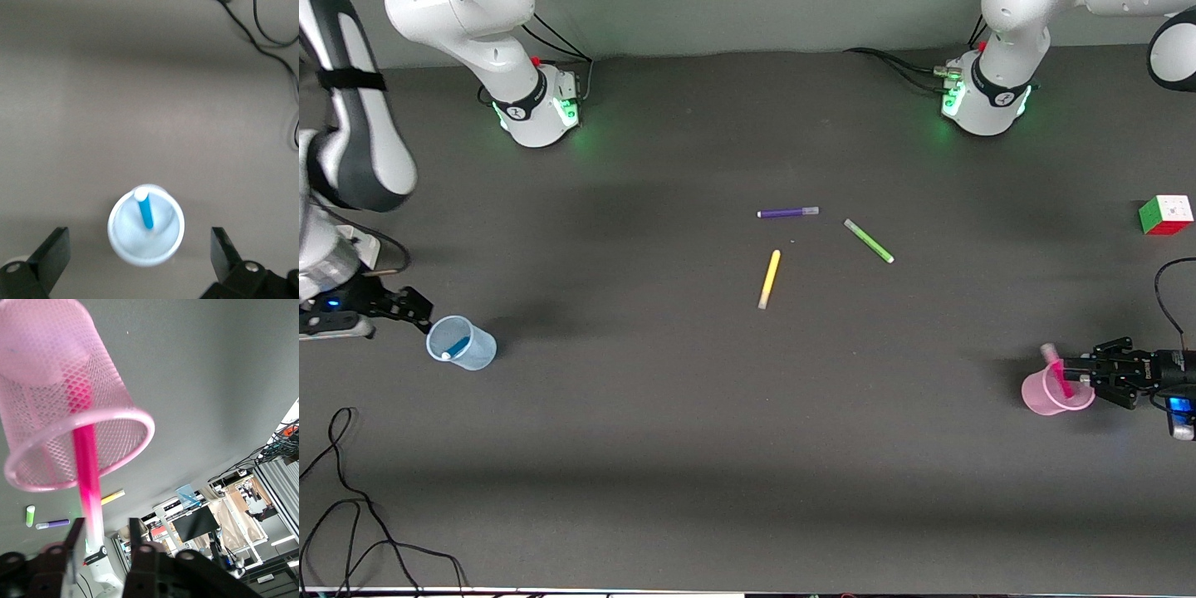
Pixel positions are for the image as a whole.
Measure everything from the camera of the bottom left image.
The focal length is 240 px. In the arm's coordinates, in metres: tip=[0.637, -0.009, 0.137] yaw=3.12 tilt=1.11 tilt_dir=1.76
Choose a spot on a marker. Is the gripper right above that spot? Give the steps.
Marker: pixel (85, 468)
Where the gripper would land: (104, 531)
Gap right in the image ≈ 0.005 m, after correcting for the viewing angle (in raw pixels, the point is left of the landing spot)
Gap up in the image ≈ 0.050 m
Image right, in the arm's axes = (cos(yaw), sin(yaw)) = (cos(3.12), sin(3.12)) = (-1.000, 0.022)
Image up, in the arm's axes = (-sin(yaw), cos(yaw)) = (-0.022, -1.000)
Move = gap right × image right + gap up × image up = 0.005 × (-1.000, 0.022) + 0.050 × (-0.022, -1.000) = (-0.006, -0.050) m
New position = tip + move = (0.637, -0.009) + (-0.006, -0.050) = (0.631, -0.059) m
Length of the move = √((-0.006)² + (-0.050)²) = 0.050 m
Lined up (within 0.02 m)? 0.050 ≥ 0.02, so no
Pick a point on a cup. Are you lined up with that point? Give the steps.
Cup: pixel (35, 392)
Where the gripper would land: (104, 531)
Gap right in the image ≈ -0.004 m
Gap up in the image ≈ 0.084 m
Image right, in the arm's axes = (cos(yaw), sin(yaw)) = (cos(3.12), sin(3.12)) = (-1.000, 0.022)
Image up, in the arm's axes = (-sin(yaw), cos(yaw)) = (-0.022, -1.000)
Move = gap right × image right + gap up × image up = -0.004 × (-1.000, 0.022) + 0.084 × (-0.022, -1.000) = (0.002, -0.084) m
New position = tip + move = (0.637, -0.009) + (0.002, -0.084) = (0.639, -0.093) m
Length of the move = √(0.002² + (-0.084)²) = 0.084 m
Lined up (within 0.02 m)? 0.084 ≥ 0.02, so no
